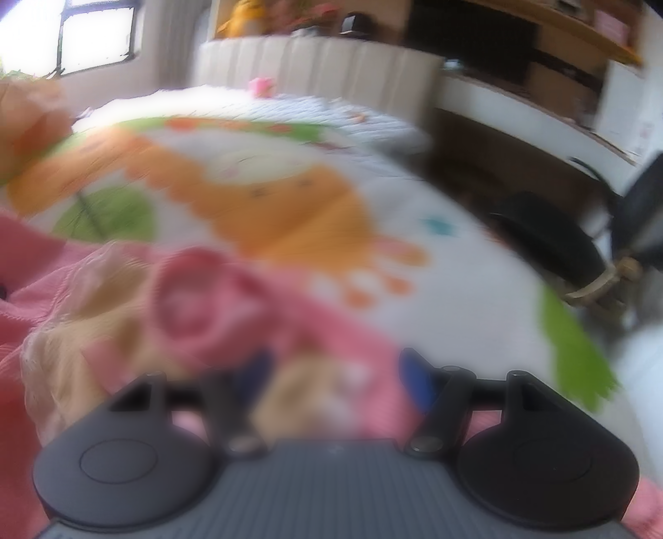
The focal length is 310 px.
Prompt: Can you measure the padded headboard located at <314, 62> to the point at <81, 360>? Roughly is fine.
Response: Approximately 1443 millimeters

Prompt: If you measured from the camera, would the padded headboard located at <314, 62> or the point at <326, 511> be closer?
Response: The point at <326, 511>

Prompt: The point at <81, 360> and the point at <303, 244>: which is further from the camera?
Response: The point at <303, 244>

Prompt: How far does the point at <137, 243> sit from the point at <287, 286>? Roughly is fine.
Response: Approximately 132 millimeters

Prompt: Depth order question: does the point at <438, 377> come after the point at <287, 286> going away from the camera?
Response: No

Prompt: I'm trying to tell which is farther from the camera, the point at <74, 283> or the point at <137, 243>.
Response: The point at <137, 243>

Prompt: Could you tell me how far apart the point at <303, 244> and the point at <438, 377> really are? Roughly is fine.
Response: Approximately 223 millimeters

